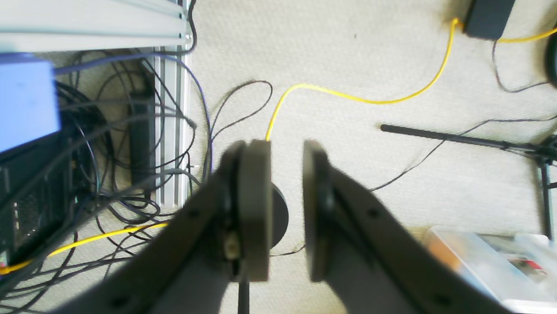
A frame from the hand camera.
**Find the real distance, not the image one, between the spot at (58, 41) and the spot at (88, 155). Write numbers in words.**
five hundred twenty-five millimetres

**the spot at (36, 120) vs the spot at (88, 155), which is further away**
the spot at (88, 155)

**How far does the camera sit from the spot at (75, 193)? Write numbers in words.**
six hundred eighty-seven millimetres

